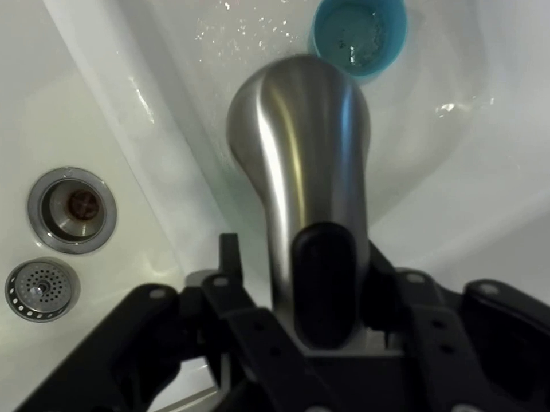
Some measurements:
(1) Find the distance between the drain strainer near (38,290) and the camera. Give it in cm. Number only.
Solution: 53.3
(2) How wide is the drain strainer near (38,290) where the fingers would close on it? Give it in cm. Number only.
Solution: 8.1
